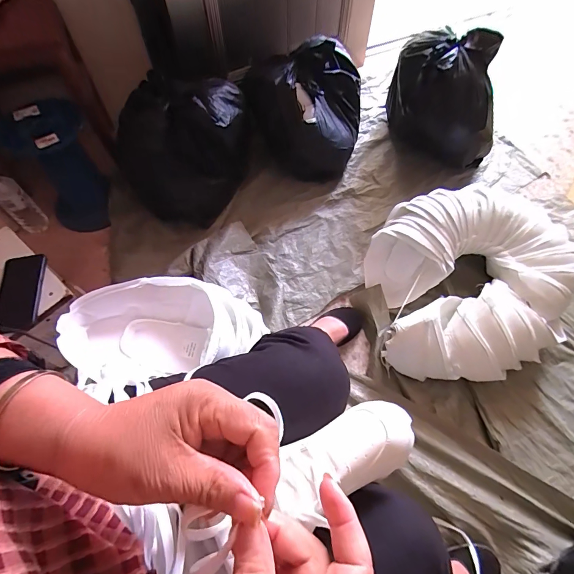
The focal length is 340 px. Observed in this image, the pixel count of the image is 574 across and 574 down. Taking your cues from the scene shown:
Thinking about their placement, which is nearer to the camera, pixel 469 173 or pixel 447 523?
pixel 447 523

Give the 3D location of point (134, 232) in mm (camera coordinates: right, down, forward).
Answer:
(-440, -158, 990)

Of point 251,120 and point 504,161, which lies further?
point 504,161

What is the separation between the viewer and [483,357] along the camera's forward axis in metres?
0.749

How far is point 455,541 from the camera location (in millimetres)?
666

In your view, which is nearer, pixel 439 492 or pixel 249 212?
pixel 439 492

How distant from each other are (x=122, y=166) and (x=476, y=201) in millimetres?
953

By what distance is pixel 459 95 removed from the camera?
3.242 feet

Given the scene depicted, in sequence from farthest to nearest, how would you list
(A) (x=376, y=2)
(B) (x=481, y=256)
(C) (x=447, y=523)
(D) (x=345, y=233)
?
(A) (x=376, y=2) > (D) (x=345, y=233) > (B) (x=481, y=256) > (C) (x=447, y=523)

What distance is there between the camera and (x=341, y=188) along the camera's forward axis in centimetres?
111.6

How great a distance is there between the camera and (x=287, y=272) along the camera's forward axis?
963 mm

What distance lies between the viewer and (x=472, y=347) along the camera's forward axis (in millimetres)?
748

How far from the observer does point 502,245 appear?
2.809ft

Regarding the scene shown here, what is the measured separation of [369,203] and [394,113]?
36.6 centimetres

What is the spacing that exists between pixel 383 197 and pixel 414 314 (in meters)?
0.476

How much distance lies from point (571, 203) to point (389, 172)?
58.4 cm

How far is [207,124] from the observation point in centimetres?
83.9

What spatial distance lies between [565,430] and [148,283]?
0.929 m

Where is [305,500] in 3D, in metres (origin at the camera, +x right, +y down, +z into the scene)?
(0.015, 0.169, 0.273)

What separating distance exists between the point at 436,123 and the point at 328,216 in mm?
438

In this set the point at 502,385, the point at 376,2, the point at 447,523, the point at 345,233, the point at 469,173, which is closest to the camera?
the point at 447,523

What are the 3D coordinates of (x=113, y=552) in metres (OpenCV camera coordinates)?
(-0.115, 0.175, 0.227)

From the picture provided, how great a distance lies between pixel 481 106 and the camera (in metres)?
0.987
